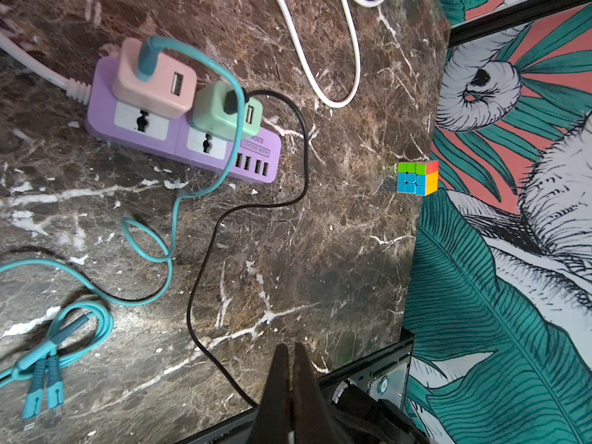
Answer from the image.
Estimate, in the real 3D scene, the distance from the point at (x=497, y=325) to the green adapter @ (x=218, y=115). I need it in metres.
Answer:
about 0.664 meters
Is the green adapter @ (x=218, y=115) more in the foreground than the pink adapter @ (x=153, y=84)?
Answer:
nope
How far does the camera sit from the purple power strip @ (x=175, y=141)? I need it in metres.
Answer:
about 0.191 meters
